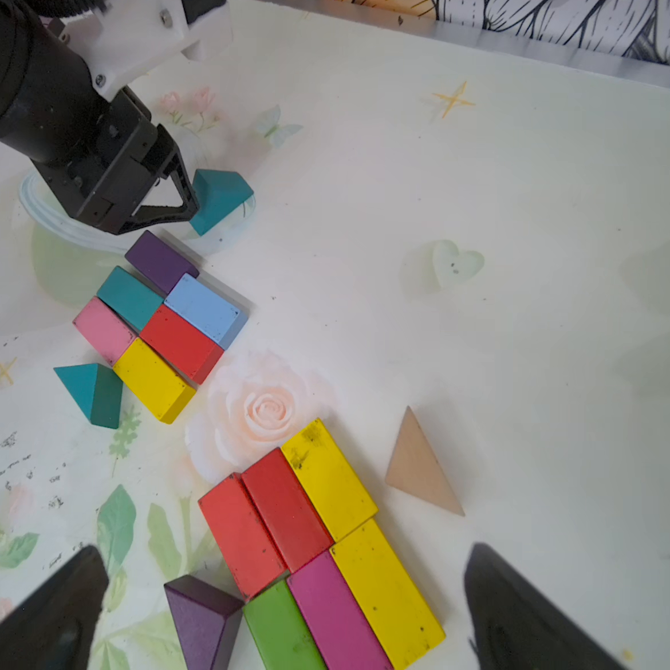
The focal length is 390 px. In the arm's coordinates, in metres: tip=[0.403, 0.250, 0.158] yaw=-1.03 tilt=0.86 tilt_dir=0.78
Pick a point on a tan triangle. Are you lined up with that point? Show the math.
Tan triangle: pixel (417, 475)
Where the gripper would land, going straight down: (347, 528)
Error right in the picture ≈ 0.039 m
Error up in the picture ≈ 0.024 m
Picture right, in the arm's axes = (cos(yaw), sin(yaw)) = (cos(-1.03), sin(-1.03)) = (0.515, -0.857)
Picture up, in the arm's axes = (-sin(yaw), cos(yaw)) = (0.857, 0.515)
Move = error right × picture right + error up × picture up = 0.039 × (0.515, -0.857) + 0.024 × (0.857, 0.515) = (0.041, -0.021) m
Target = tip + move = (0.403, 0.250) + (0.041, -0.021) = (0.444, 0.229) m
Length of the move = √(0.041² + (-0.021)²) = 0.046 m
Lined up (within 0.02 m)? 0.046 ≥ 0.02, so no
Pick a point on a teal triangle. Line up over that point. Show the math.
Teal triangle: pixel (222, 189)
Where the gripper would land, going straight down: (347, 528)
Error right in the picture ≈ -0.088 m
Error up in the picture ≈ 0.231 m
Picture right, in the arm's axes = (cos(yaw), sin(yaw)) = (cos(-1.03), sin(-1.03)) = (0.515, -0.857)
Picture up, in the arm's axes = (-sin(yaw), cos(yaw)) = (0.857, 0.515)
Move = error right × picture right + error up × picture up = -0.088 × (0.515, -0.857) + 0.231 × (0.857, 0.515) = (0.153, 0.194) m
Target = tip + move = (0.403, 0.250) + (0.153, 0.194) = (0.556, 0.444) m
Length of the move = √(0.153² + 0.194²) = 0.247 m
Already lined up (within 0.02 m)? 0.247 ≥ 0.02, so no
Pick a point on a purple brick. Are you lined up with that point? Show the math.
Purple brick: pixel (157, 260)
Where the gripper would land, going straight down: (347, 528)
Error right in the picture ≈ -0.139 m
Error up in the picture ≈ 0.177 m
Picture right, in the arm's axes = (cos(yaw), sin(yaw)) = (cos(-1.03), sin(-1.03)) = (0.515, -0.857)
Picture up, in the arm's axes = (-sin(yaw), cos(yaw)) = (0.857, 0.515)
Move = error right × picture right + error up × picture up = -0.139 × (0.515, -0.857) + 0.177 × (0.857, 0.515) = (0.080, 0.210) m
Target = tip + move = (0.403, 0.250) + (0.080, 0.210) = (0.483, 0.460) m
Length of the move = √(0.080² + 0.210²) = 0.225 m
Lined up (within 0.02 m)? 0.225 ≥ 0.02, so no
